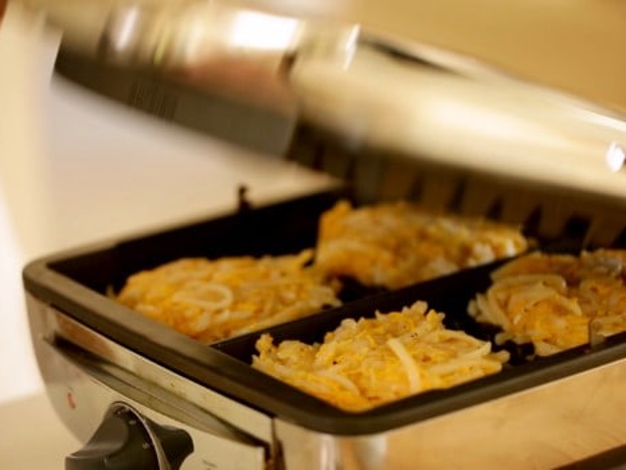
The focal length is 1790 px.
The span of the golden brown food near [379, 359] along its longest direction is 10.9 centimetres.
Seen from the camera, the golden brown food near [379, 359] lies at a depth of 76.9 centimetres.
